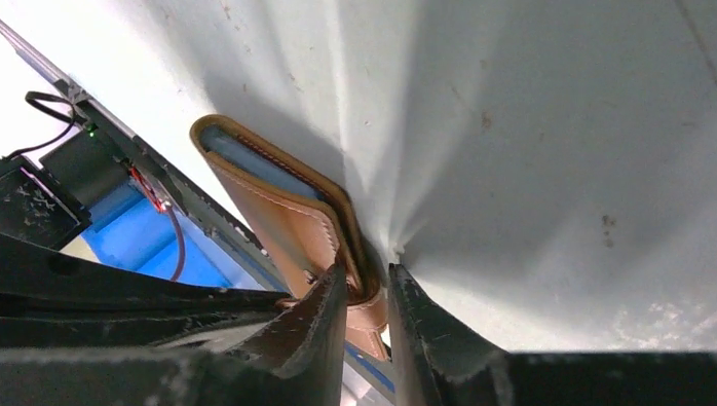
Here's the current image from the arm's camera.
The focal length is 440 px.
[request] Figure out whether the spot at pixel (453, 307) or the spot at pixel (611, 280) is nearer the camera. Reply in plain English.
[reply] Pretty sure it's the spot at pixel (611, 280).
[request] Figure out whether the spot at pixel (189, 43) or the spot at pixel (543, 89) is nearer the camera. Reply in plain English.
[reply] Pretty sure it's the spot at pixel (543, 89).
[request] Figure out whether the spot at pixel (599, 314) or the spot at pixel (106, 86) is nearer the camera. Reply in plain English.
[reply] Pretty sure it's the spot at pixel (599, 314).
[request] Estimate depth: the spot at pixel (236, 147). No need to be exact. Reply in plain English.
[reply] About 0.16 metres.
